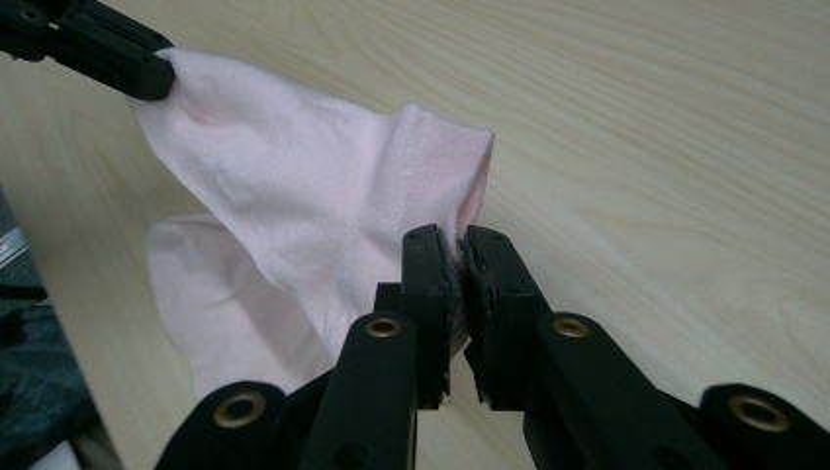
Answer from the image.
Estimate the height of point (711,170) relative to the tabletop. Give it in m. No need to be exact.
Its height is 0.00 m.
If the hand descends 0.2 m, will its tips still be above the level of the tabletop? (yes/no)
no
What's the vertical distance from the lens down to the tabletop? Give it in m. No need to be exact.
It's 0.20 m up.
